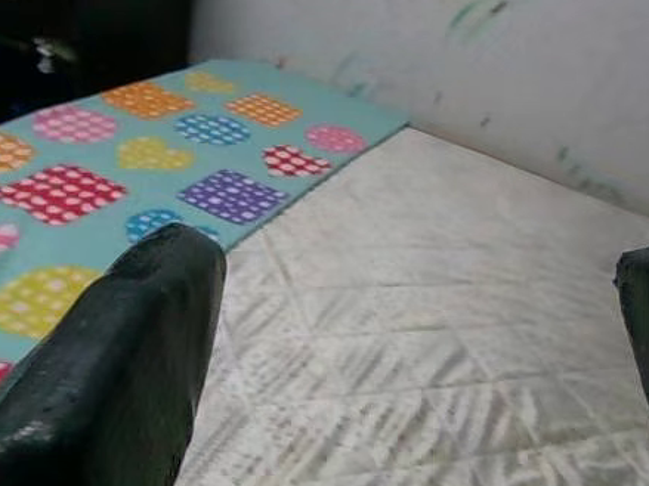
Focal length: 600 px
Seen from the camera, which is farther off, the point at (498, 276) or the point at (396, 352)?
A. the point at (396, 352)
B. the point at (498, 276)
B.

Seen from the camera, which is farther off, the point at (521, 358) or the point at (280, 163)?
A. the point at (521, 358)
B. the point at (280, 163)
B.

Seen from the camera, which is farther off, the point at (351, 62) or the point at (266, 235)?
A. the point at (351, 62)
B. the point at (266, 235)
A.

Compute the depth of the point at (198, 135) in camera coordinates.
A. 184 cm
B. 106 cm
B.

